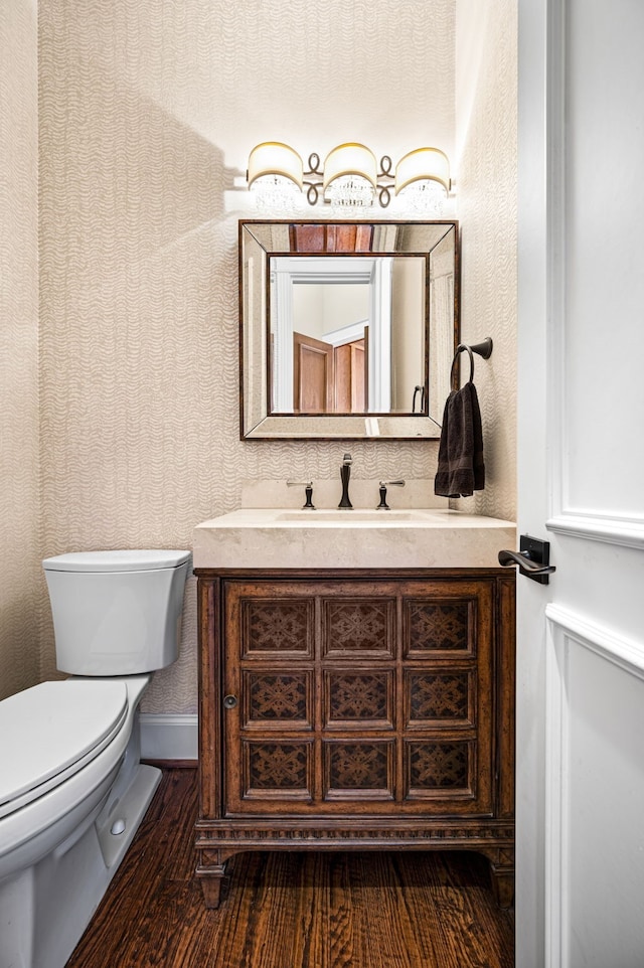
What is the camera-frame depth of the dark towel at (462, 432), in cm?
144.7
